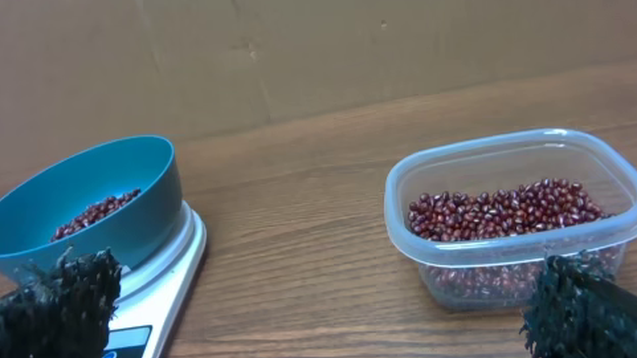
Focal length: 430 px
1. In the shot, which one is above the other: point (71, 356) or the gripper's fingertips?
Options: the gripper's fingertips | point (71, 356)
the gripper's fingertips
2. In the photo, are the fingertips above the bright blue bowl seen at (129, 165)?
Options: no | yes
no
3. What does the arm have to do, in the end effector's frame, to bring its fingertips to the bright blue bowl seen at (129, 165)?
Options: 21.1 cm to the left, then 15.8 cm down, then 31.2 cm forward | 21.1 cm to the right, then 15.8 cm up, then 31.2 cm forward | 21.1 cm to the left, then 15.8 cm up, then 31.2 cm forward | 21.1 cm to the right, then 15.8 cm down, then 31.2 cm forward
21.1 cm to the left, then 15.8 cm down, then 31.2 cm forward
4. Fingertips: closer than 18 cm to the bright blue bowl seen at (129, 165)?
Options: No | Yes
No
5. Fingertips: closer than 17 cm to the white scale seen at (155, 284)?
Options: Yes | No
No
